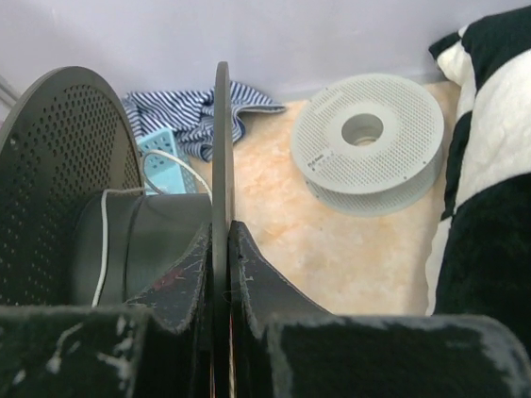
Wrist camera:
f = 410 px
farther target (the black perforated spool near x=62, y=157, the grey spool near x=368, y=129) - the grey spool
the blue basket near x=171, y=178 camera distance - 72.0 centimeters
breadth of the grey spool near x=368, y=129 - 19.0 centimeters
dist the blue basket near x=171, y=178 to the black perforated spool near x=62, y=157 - 56.5 centimeters
